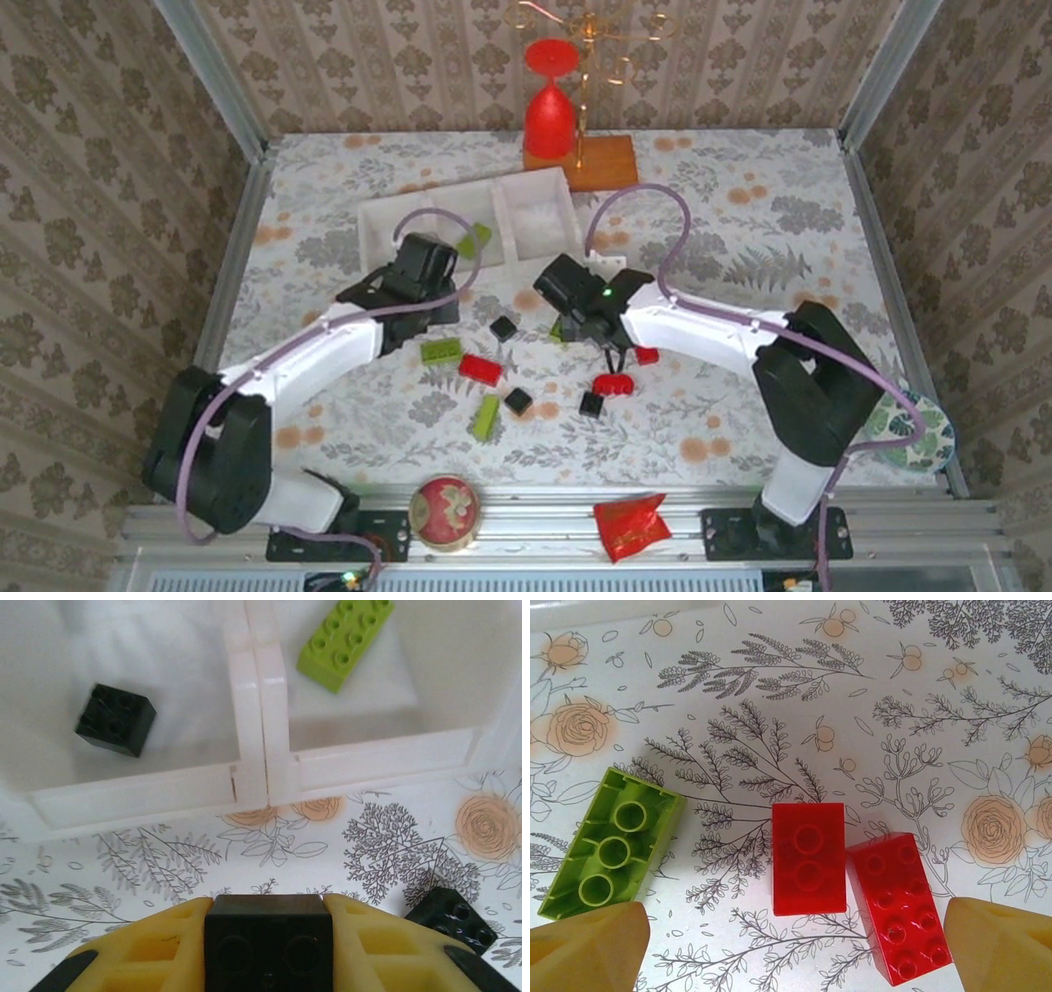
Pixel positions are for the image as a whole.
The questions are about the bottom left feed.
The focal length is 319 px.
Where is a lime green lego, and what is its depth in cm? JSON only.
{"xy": [344, 641], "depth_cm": 18.9}
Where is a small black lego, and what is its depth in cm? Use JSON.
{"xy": [268, 944], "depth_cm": 7.7}
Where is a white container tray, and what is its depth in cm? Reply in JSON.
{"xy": [147, 786], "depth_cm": 14.6}
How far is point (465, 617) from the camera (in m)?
0.16
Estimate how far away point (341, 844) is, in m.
0.19
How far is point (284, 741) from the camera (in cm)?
13.7
